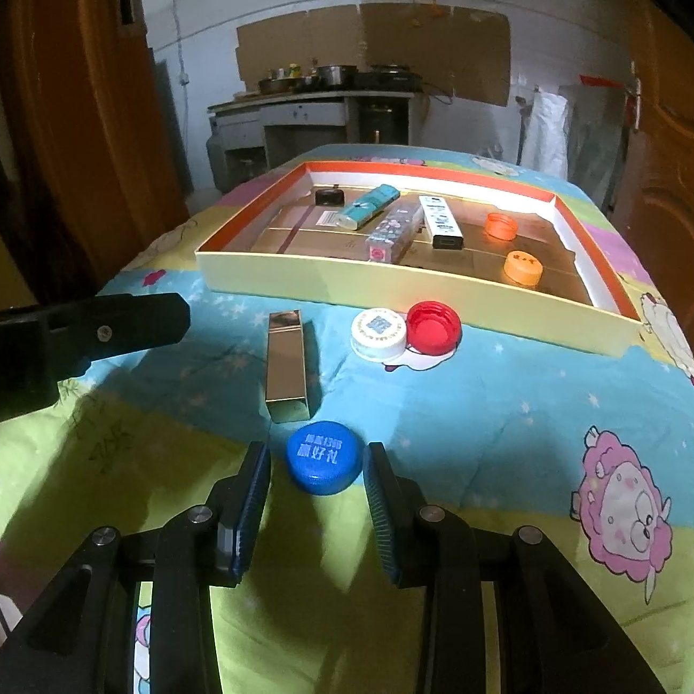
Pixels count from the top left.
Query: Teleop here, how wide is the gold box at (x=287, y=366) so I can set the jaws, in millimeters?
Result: 18 mm
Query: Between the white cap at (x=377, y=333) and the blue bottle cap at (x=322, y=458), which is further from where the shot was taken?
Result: the white cap
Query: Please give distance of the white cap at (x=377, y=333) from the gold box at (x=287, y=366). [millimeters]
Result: 49 mm
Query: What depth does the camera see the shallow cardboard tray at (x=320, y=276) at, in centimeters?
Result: 18.8 cm
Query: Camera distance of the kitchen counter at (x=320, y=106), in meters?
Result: 1.297 m
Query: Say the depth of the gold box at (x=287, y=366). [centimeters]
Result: 15.3 cm
